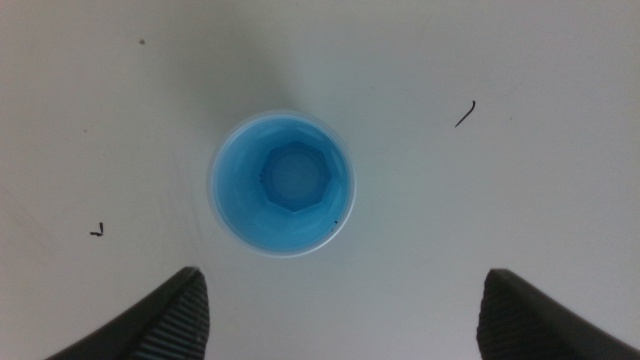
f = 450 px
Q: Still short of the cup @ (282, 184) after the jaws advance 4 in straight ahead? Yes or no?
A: Yes.
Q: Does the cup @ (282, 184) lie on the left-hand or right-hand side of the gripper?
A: The cup @ (282, 184) is positioned to the gripper's left.
